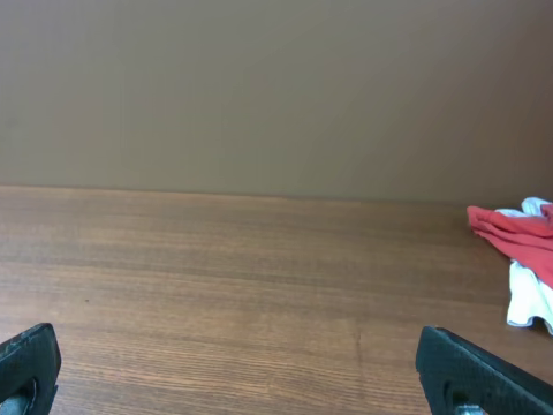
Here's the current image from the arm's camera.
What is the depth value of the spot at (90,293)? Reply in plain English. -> I'd say 386 millimeters.
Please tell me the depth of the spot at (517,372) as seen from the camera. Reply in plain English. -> Depth: 72 millimeters.
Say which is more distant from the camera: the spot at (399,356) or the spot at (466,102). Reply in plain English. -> The spot at (466,102) is further.
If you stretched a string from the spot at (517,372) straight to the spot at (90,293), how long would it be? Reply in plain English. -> Roughly 403 millimeters.
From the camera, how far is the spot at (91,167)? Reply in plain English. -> 622 millimeters from the camera.
